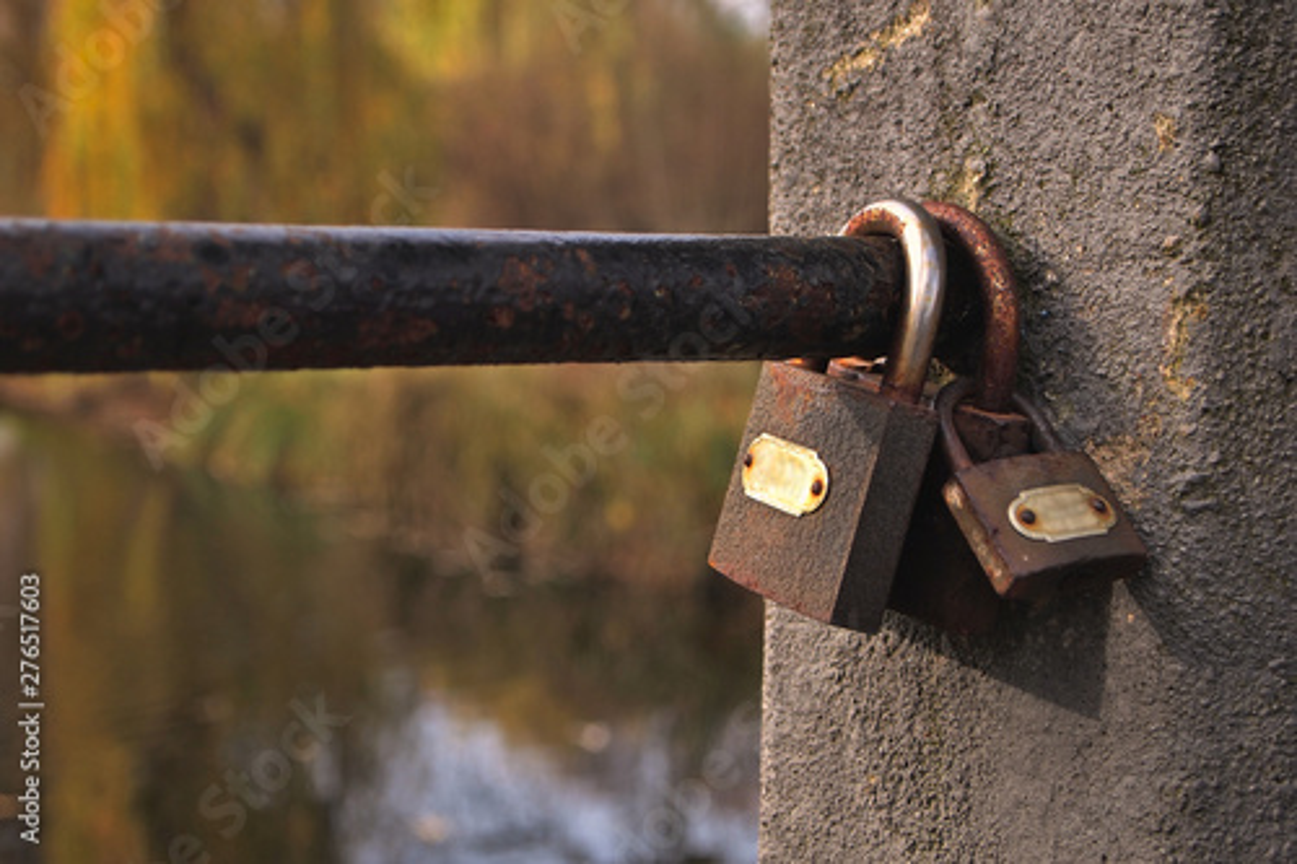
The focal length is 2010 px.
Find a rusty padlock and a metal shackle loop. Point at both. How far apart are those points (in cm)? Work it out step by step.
Rusty padlock: pixel (839, 460), depth ≈ 41.6 cm
Metal shackle loop: pixel (992, 304), depth ≈ 42.3 cm
Gap across the image ≈ 4.6 cm
Depth gap = 42.3 − 41.6 = 0.7 cm
Distance = √(gap across the image² + depth gap²) = √(4.6² + 0.7²) = 4.7 cm
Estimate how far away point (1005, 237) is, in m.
0.43
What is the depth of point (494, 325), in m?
0.37
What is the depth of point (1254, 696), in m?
0.41
